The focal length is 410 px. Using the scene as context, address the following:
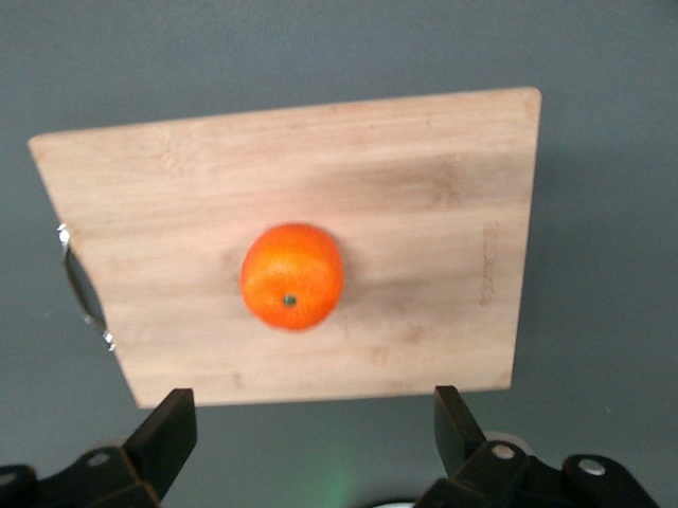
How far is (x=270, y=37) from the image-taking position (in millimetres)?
250

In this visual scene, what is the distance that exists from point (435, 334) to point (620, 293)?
14.8 centimetres

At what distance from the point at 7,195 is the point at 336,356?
273 millimetres

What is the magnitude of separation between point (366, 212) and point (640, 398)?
0.307 m

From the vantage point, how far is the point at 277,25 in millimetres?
247

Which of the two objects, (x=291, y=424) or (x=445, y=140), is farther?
(x=291, y=424)

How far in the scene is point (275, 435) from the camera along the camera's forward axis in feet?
1.289

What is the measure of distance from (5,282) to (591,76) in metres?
0.452

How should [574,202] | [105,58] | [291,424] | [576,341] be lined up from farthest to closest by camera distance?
[291,424], [576,341], [574,202], [105,58]

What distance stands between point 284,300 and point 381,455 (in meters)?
0.238

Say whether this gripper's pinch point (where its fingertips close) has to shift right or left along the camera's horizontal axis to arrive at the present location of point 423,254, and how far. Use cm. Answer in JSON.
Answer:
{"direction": "right", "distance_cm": 6.9}

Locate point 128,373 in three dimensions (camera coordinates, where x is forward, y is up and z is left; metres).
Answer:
(0.352, -0.099, 0.184)

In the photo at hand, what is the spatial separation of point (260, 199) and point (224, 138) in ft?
0.150

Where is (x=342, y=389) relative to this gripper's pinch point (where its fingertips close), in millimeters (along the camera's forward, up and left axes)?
(190, -51, -11)

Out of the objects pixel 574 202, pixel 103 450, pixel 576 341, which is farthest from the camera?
pixel 576 341

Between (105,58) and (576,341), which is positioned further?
(576,341)

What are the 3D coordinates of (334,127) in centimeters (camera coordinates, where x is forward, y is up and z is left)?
(26.0, 8.3, 0.5)

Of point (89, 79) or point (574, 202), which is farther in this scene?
point (574, 202)

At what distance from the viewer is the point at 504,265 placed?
299 millimetres

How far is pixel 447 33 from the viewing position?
0.247 metres

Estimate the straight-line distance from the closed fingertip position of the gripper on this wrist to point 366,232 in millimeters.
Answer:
152

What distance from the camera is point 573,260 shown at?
1.013 ft

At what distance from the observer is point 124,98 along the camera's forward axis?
26.6 cm

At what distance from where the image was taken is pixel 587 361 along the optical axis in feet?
1.144

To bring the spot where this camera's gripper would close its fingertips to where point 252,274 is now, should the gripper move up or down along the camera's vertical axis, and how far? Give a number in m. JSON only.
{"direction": "up", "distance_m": 0.052}

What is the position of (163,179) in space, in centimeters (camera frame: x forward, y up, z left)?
(27.7, 5.4, 12.1)

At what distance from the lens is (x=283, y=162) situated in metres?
0.270
